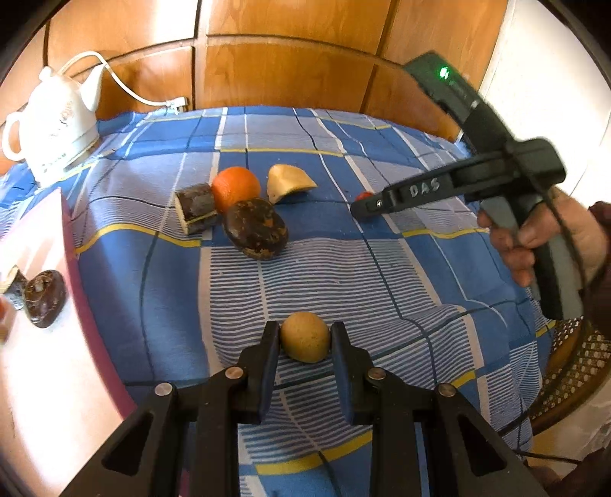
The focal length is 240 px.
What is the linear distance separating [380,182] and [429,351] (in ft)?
0.71

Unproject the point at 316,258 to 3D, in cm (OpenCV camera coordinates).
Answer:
(0.9, -0.6, 17.6)

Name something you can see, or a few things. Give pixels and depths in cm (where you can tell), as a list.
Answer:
- dark brown round fruit (254, 228): 14.7 cm
- small round tan fruit (304, 341): 11.3 cm
- white electric kettle (57, 122)
- red fruit (363, 196)
- pink-edged tray (45, 344)
- dark cut chunk (195, 208): 14.9 cm

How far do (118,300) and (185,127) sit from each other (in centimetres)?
31.4

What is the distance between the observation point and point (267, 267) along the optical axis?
16.3 centimetres

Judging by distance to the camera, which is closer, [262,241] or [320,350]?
[320,350]

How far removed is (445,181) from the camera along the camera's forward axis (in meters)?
0.10

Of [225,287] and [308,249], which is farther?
[308,249]

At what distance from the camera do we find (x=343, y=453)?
0.293 ft

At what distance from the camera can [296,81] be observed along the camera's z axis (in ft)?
1.27

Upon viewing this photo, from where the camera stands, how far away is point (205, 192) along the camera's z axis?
154 millimetres

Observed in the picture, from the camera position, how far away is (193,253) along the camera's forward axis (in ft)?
0.52

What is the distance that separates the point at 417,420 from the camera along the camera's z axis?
0.06 m

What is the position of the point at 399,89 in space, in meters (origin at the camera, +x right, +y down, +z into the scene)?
(0.243, -0.448, 0.431)

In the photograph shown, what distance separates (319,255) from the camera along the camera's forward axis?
0.585 feet

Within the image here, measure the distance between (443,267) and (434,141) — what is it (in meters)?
0.49

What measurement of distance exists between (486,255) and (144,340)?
329mm
